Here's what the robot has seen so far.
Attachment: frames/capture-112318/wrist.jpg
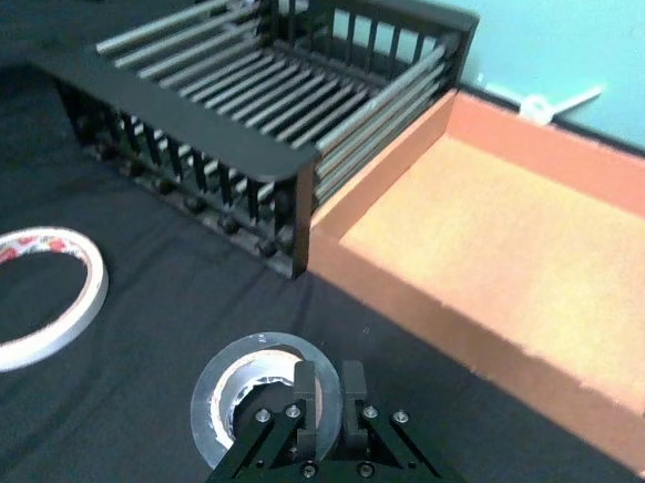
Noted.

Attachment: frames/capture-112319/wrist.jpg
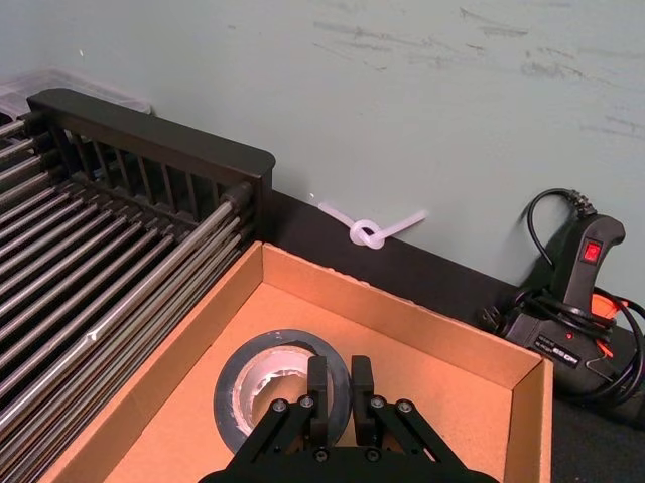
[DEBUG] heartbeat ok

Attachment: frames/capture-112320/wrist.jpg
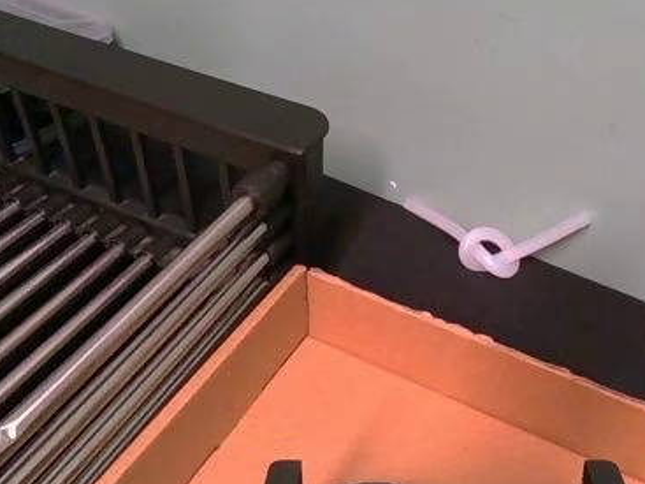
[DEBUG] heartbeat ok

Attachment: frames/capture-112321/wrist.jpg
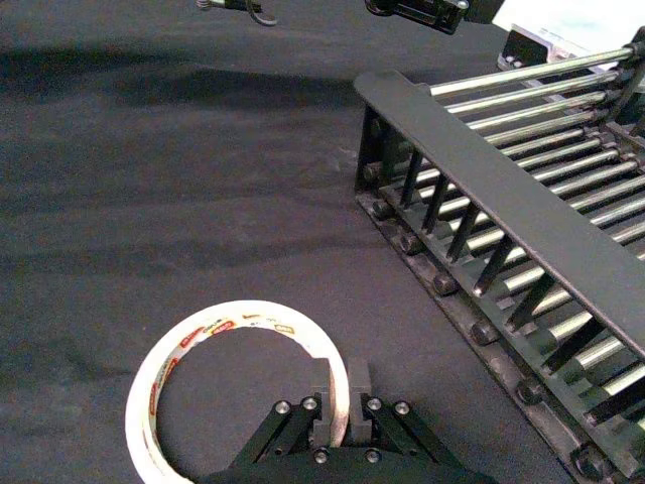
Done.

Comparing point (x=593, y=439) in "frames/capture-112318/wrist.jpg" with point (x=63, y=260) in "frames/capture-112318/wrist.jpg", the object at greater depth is point (x=63, y=260) in "frames/capture-112318/wrist.jpg".
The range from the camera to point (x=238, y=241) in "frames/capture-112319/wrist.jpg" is 276 mm.
